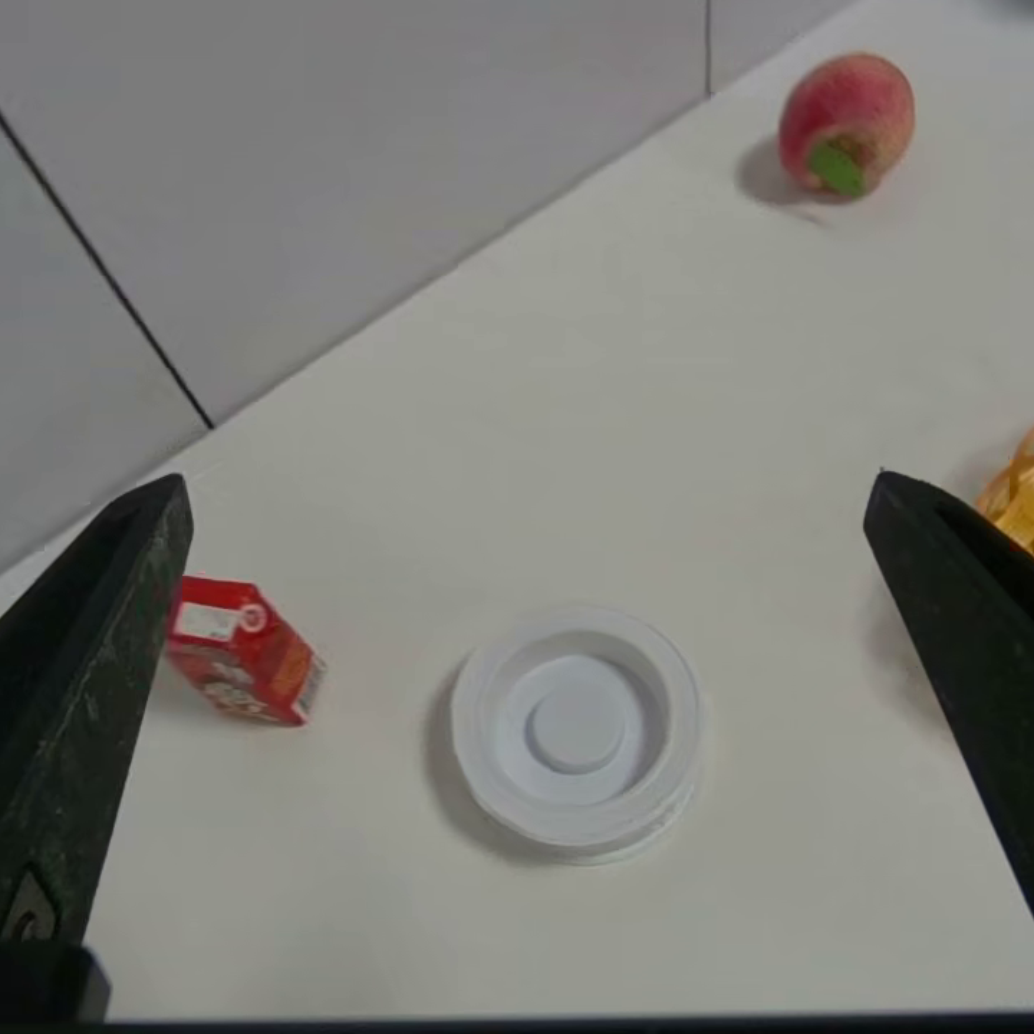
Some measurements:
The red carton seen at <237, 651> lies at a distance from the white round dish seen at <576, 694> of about 0.144 metres.
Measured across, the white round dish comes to 0.101 metres.
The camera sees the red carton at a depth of 0.381 metres.
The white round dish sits 0.399 metres from the camera.
